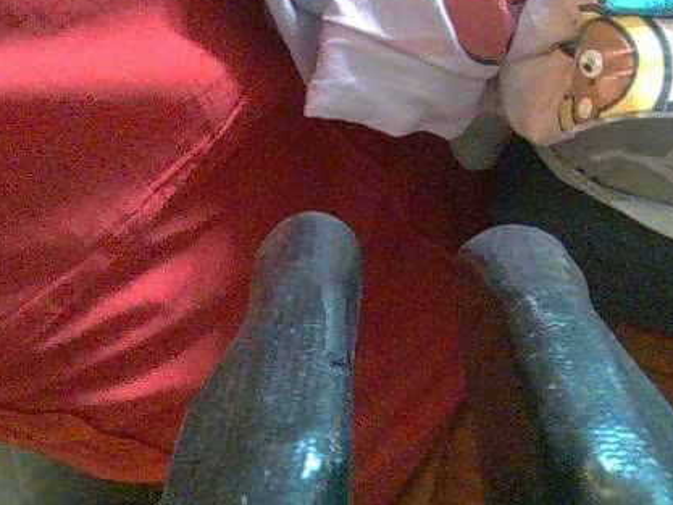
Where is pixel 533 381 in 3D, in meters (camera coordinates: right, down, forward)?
(0.020, 0.013, 0.065)

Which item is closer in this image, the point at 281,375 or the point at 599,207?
the point at 281,375

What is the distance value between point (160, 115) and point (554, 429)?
280 mm

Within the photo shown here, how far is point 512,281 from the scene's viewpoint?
3.08 inches

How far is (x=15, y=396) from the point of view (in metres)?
0.33

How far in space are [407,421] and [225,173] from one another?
352 mm

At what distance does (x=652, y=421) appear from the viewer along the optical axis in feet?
0.19

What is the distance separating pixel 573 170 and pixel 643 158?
6.3 centimetres

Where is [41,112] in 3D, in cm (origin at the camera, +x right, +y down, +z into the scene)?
(-11.4, -5.4, 24.9)

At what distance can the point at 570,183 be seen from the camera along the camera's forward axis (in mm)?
463

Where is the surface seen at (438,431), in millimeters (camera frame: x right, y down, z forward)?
(102, 182, 664)

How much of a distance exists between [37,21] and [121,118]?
0.06 m

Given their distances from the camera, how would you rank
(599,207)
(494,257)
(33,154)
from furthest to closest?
(599,207)
(33,154)
(494,257)

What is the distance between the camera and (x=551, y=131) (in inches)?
13.45

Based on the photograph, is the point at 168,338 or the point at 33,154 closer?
the point at 33,154

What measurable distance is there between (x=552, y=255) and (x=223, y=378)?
0.149ft

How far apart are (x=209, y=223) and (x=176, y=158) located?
5.3cm

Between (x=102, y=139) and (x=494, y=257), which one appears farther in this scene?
(x=102, y=139)

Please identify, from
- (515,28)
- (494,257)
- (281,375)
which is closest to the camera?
(281,375)

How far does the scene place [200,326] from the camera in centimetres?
39.5

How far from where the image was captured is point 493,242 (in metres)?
0.09

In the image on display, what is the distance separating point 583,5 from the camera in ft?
0.96

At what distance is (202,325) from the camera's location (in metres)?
0.40
